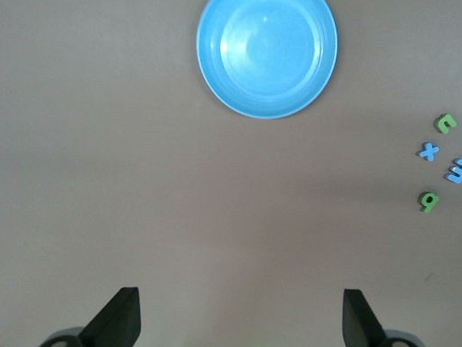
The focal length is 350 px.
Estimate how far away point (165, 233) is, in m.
0.603
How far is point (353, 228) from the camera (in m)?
0.588
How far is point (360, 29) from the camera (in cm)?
49.9
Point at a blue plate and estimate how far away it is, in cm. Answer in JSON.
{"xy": [266, 35], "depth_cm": 50.1}
